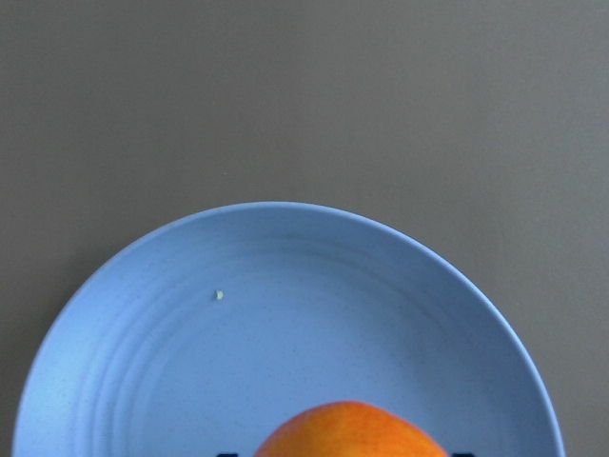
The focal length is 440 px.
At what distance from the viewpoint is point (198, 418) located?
227 mm

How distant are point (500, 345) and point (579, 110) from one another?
0.401 feet

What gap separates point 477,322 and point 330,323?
70 millimetres

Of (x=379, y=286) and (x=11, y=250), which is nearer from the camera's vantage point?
(x=379, y=286)

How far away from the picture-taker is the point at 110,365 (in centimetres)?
22.0

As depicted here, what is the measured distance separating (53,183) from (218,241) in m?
0.114

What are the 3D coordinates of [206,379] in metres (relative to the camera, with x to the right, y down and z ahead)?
(-0.051, 0.079, 0.227)

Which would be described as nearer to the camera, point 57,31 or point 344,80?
point 344,80

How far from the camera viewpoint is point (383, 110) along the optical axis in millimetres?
229

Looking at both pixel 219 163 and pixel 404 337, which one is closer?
pixel 404 337

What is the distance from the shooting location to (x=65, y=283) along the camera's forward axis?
0.816ft

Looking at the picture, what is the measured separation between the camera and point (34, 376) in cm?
20.5

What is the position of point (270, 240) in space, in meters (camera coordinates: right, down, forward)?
(-0.017, 0.007, 0.215)

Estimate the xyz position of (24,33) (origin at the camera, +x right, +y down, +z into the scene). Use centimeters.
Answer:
(-16.6, -11.5, 25.9)

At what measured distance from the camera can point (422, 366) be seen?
0.217 m

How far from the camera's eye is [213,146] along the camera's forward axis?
24.0 centimetres

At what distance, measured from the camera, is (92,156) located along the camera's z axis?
24.9cm

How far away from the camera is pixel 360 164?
23.0 centimetres

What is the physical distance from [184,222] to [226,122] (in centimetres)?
6.7

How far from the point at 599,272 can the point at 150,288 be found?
220mm

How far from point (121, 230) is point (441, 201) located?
0.174 meters
